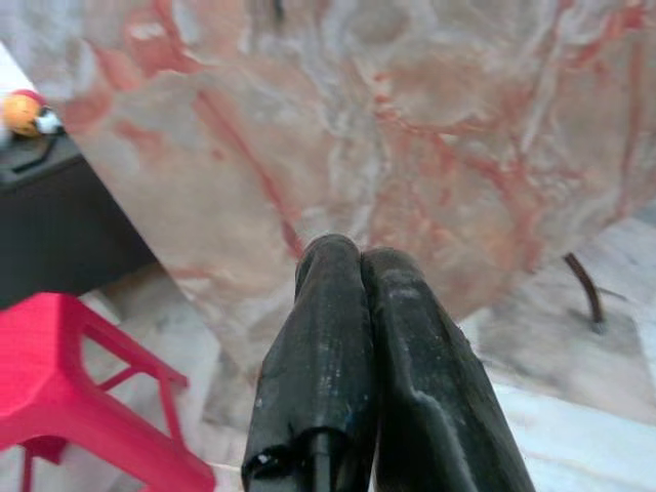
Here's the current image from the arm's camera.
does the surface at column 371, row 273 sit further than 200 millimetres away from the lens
no
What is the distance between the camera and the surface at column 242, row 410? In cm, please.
94.3 centimetres
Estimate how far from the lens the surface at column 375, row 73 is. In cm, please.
41.9 centimetres
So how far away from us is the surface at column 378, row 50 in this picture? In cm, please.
41.0 centimetres
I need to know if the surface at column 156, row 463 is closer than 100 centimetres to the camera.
yes
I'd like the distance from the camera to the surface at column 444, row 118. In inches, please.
18.9 inches
